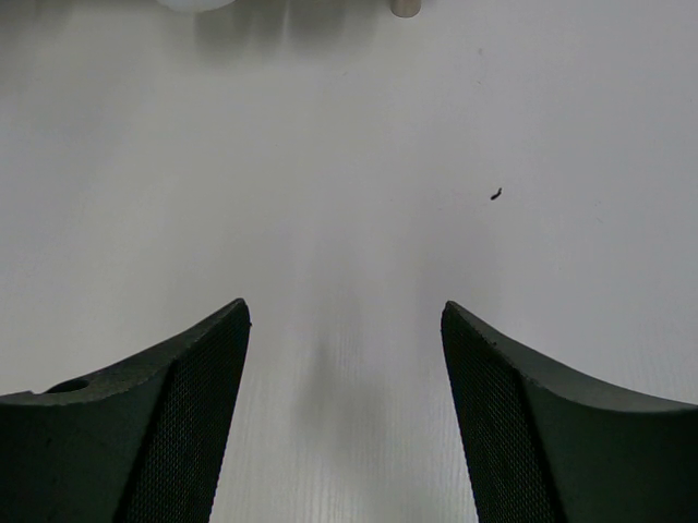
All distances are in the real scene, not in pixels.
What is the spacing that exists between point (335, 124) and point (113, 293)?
0.645ft

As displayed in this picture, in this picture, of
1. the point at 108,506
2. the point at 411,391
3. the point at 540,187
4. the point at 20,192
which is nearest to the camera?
the point at 108,506

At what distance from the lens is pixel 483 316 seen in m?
0.274

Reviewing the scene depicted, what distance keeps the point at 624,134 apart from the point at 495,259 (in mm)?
135

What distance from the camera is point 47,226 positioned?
1.005 feet

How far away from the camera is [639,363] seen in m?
0.261

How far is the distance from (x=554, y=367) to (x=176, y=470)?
83mm

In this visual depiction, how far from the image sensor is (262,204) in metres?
0.302

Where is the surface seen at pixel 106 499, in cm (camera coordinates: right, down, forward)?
(-3.9, 3.8, 6.8)

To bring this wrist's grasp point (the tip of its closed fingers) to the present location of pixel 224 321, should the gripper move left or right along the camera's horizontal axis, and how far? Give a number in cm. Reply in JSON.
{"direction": "left", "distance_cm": 3.3}

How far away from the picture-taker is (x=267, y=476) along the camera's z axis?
256 mm

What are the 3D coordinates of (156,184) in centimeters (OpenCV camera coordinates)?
(-14.2, -5.6, 31.0)

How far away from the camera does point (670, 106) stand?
1.002 feet

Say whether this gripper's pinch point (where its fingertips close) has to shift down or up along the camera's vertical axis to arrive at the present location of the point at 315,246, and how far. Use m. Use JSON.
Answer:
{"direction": "up", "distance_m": 0.028}

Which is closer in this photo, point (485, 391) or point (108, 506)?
point (108, 506)

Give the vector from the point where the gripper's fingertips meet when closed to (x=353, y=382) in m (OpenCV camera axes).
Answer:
(0.005, 0.058, 0.118)

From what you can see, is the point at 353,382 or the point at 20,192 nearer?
the point at 353,382

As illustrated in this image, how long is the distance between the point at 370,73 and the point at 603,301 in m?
0.231

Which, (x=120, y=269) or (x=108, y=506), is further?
(x=120, y=269)

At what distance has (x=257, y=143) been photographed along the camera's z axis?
31.5 centimetres

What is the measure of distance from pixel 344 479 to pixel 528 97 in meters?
0.292

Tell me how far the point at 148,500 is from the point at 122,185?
0.936 ft

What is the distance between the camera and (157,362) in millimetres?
91

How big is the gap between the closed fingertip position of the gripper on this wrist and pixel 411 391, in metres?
0.137

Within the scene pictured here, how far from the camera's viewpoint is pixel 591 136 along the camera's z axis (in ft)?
0.992

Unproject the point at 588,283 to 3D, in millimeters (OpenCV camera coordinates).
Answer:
(154, 15, 275)

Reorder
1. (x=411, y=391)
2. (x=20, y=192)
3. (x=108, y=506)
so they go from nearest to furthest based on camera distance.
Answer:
(x=108, y=506) → (x=411, y=391) → (x=20, y=192)
